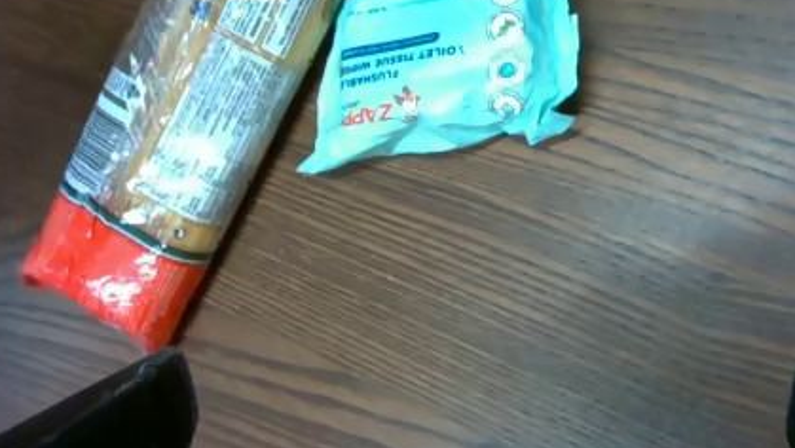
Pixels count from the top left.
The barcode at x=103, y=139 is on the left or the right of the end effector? Left, no doubt.
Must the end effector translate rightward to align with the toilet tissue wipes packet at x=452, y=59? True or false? False.
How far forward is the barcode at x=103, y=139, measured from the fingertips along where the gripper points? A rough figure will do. The barcode at x=103, y=139: 7 in.
